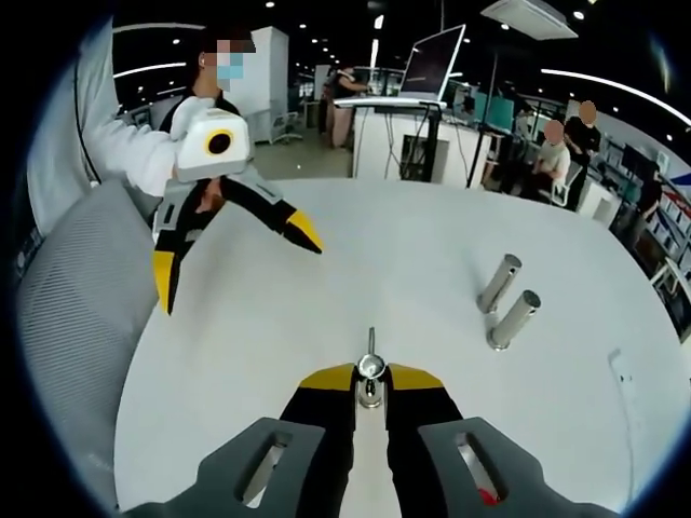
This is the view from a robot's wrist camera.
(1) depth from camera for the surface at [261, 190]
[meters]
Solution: Somewhere near 0.215 meters.
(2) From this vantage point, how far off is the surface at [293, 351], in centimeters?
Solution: Maybe 17.5 centimeters.
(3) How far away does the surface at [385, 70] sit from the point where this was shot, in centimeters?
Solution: Somewhere near 338.0 centimeters.
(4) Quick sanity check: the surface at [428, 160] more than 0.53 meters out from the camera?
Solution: Yes.
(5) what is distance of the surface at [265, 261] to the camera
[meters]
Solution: Its depth is about 0.255 meters.
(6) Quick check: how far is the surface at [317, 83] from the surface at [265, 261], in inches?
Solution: ~209.6 inches
